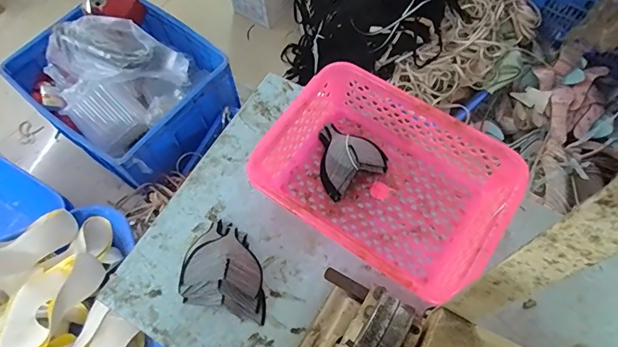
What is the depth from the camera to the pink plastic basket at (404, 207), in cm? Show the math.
Edges: (284, 111), (495, 249)
True size across the view: about 39.9 cm
Size in the image = sqrt((495 - 284)^2 + (249 - 111)^2) = 252 px
Focal length: about 430 px
Depth = focal length * true size / size in the image = 430 * 39.9 / 252 = 68.1 cm
